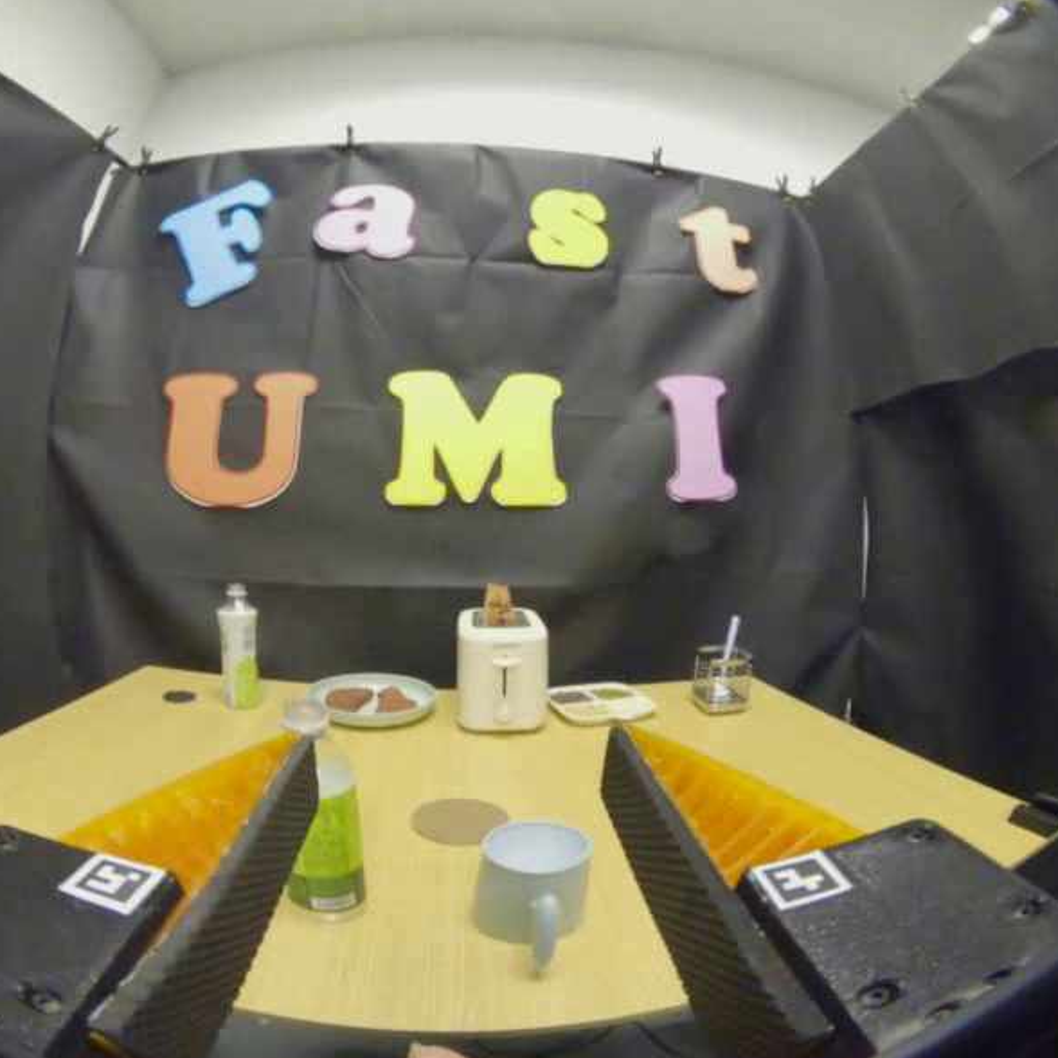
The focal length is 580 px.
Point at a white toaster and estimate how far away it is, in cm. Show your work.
Position in the image: (502, 666)
Edges: (457, 670), (547, 670)
Size in pixels = 547 − 457 = 90 px
Real size ≈ 12.1 cm
Depth = focal length × real size / size in pixels = 580 × 12.1 / 90 = 78.0 cm
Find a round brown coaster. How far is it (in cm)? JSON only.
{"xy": [459, 821], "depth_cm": 46.9}
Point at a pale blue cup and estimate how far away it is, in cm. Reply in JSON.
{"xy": [535, 880], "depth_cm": 27.8}
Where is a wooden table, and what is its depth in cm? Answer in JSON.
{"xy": [90, 758], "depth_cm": 51.1}
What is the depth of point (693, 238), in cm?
115.3
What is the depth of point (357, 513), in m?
1.058
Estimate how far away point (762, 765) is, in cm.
53.6
